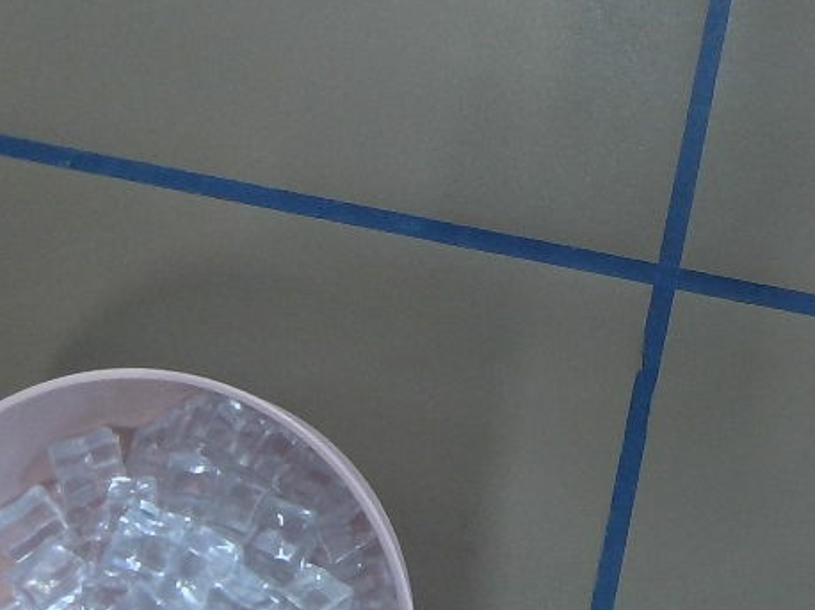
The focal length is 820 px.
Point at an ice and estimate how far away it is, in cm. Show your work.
Location: (29, 521)
Edges: (12, 502), (40, 545)
Apparent size = √((40 - 12)² + (545 - 502)²) = 51 px
Real size ≈ 2.2 cm
Distance = focal length × real size / apparent size = 820 × 2.2 / 51 = 35.4 cm
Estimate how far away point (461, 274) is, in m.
0.38
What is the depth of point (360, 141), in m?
0.39
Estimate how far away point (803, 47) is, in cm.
38.7
